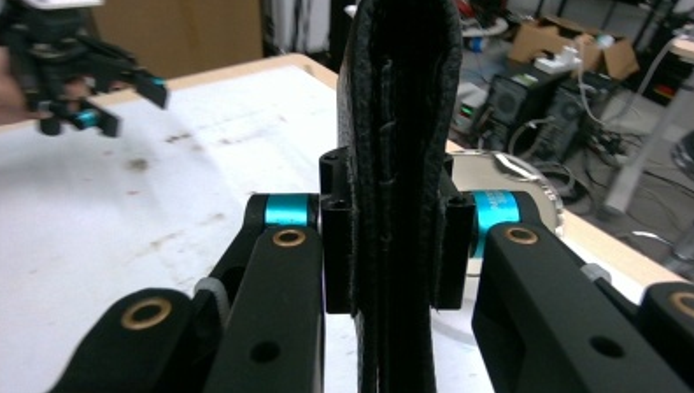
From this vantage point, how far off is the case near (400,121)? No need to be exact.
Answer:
approximately 0.09 metres
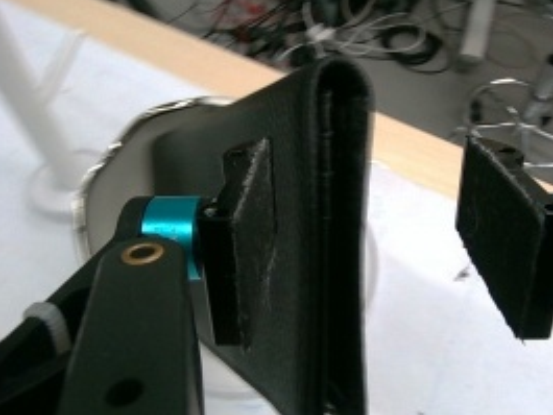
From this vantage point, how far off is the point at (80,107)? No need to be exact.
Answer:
approximately 0.40 metres
